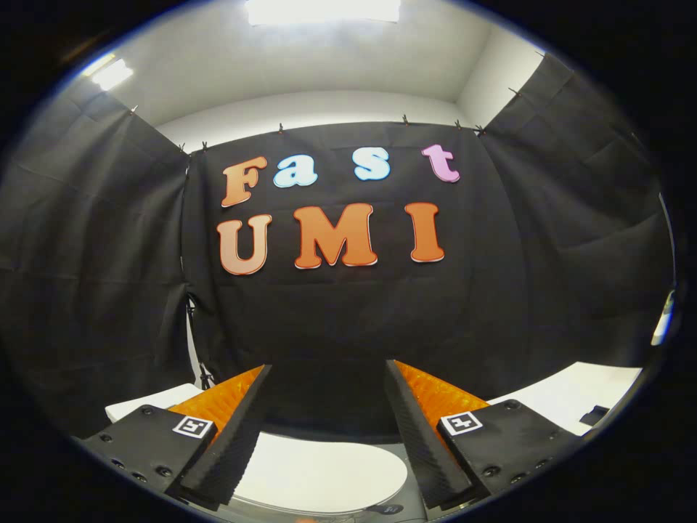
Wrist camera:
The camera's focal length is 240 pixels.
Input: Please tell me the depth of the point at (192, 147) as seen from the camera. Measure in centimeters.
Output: 143.5 cm
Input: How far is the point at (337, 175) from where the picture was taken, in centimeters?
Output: 119.4 cm
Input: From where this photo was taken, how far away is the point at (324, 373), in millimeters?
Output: 1043 mm
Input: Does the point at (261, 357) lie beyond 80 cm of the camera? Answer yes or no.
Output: yes
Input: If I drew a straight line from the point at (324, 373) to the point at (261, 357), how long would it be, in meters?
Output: 0.344 m
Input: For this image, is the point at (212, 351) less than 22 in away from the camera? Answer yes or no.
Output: no
